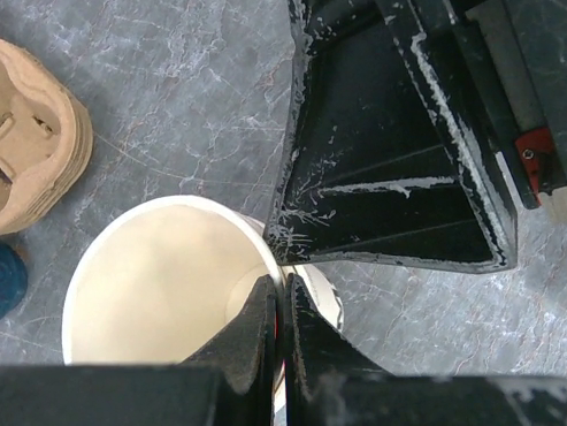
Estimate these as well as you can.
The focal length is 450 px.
(1) Is it the surface at (200, 215) or the surface at (282, 203) that's closer to the camera?
1. the surface at (282, 203)
2. the surface at (200, 215)
Solution: 1
(2) Is it the surface at (79, 282) or the surface at (0, 192) that's closer to the camera?
1. the surface at (0, 192)
2. the surface at (79, 282)
Solution: 2
(3) Is it the surface at (51, 235) or the surface at (193, 212) that's closer to the camera?
1. the surface at (193, 212)
2. the surface at (51, 235)
Solution: 1
(4) How far are the surface at (51, 235) and the surface at (193, 212) from each other?
1. 189 mm
2. 368 mm
Solution: 1
(5) Looking at this photo, what's the depth of the surface at (60, 295)?
1. 317 mm
2. 176 mm
Solution: 1
(6) Judging from the image, how far is the surface at (0, 192) from the surface at (60, 295)?
1. 157 mm
2. 312 mm
3. 80 mm
Solution: 3
